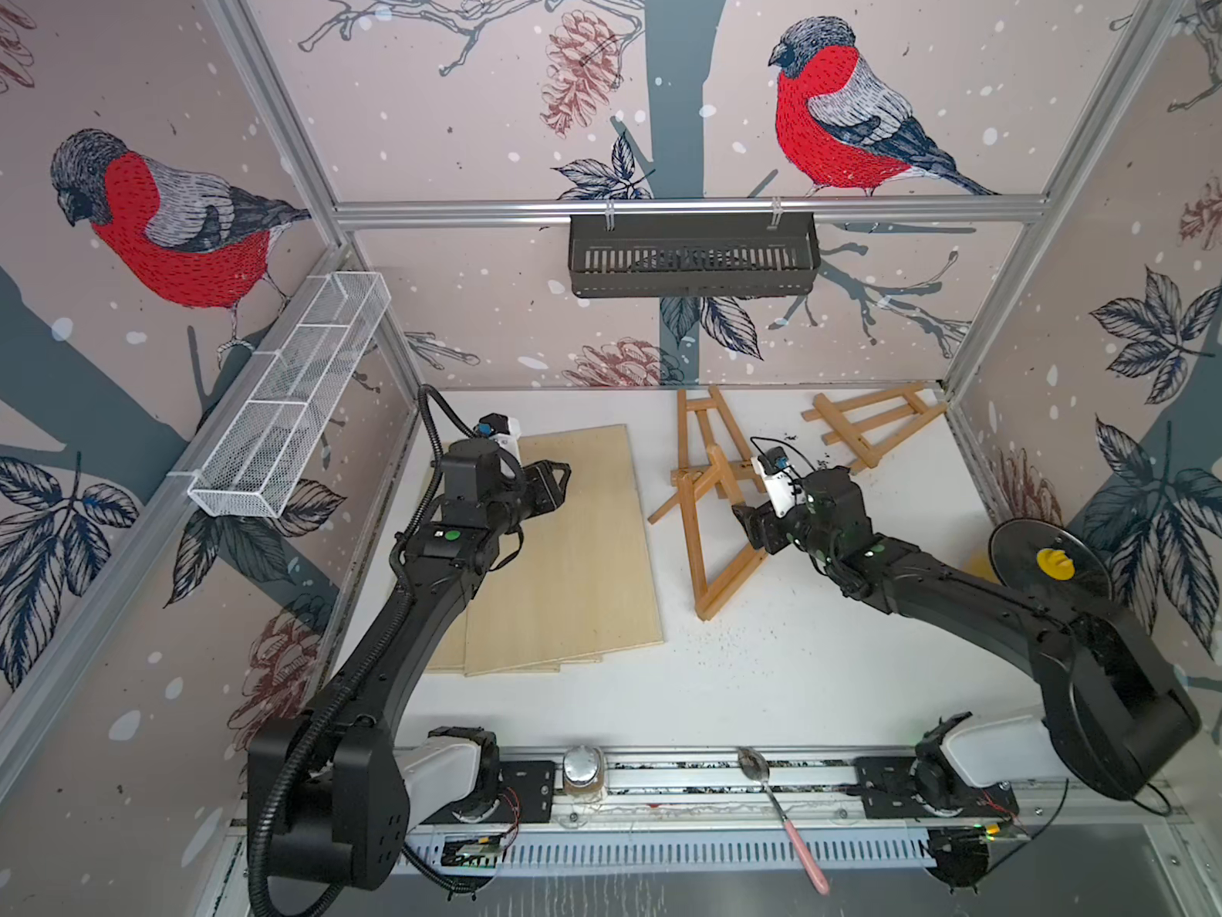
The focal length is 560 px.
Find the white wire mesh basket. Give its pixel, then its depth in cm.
(255, 461), 72.0 cm
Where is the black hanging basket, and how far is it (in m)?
(639, 256), 1.077 m
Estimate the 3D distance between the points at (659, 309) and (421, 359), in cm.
52.9
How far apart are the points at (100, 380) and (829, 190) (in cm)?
101.2
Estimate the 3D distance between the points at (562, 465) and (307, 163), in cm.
61.2
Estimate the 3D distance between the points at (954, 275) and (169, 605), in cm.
130.4
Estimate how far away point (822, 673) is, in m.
0.826
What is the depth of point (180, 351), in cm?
68.5
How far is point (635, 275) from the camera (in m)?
1.062
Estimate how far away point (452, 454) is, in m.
0.627
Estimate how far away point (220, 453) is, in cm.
67.5
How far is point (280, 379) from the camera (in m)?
0.786
